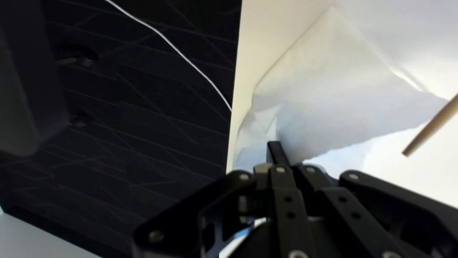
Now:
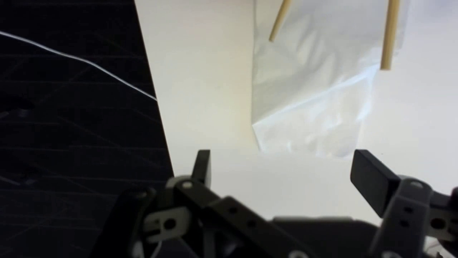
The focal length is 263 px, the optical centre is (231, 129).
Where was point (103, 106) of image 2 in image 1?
[157, 73]
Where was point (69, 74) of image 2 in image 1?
[134, 36]
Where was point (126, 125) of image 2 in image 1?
[174, 96]
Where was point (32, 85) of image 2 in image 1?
[99, 38]
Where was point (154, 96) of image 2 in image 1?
[206, 76]
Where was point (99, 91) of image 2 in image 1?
[157, 59]
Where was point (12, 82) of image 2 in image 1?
[84, 32]
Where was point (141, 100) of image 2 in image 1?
[194, 77]
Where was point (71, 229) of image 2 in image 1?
[105, 174]
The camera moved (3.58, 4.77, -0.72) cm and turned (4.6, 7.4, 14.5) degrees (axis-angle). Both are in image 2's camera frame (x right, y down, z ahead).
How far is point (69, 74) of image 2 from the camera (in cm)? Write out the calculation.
Same point in image 1: (134, 36)
Lens distortion: small
Without the rotation = (134, 36) rotated by (-4.6, -7.4, -14.5) degrees = (77, 86)
Parallax in y = 86 - 74 = 12 px
Pixels from centre = 86 - 129 = -43 px
Depth = (focal length × move down - pixels from centre × move ahead) / parallax = (263 × 4.77 - (-43) × (-0.72)) / 12 = (1254.51 - 30.96) / 12 = 1223.55 / 12 = 102.0 cm
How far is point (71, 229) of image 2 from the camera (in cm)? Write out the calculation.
Same point in image 1: (105, 174)
Lens distortion: small
Without the rotation = (105, 174) rotated by (-4.6, -7.4, -14.5) degrees = (77, 238)
Parallax in y = 238 - 229 = 9 px, too small to triangulate
Depth by eye ≈ 146.0 cm
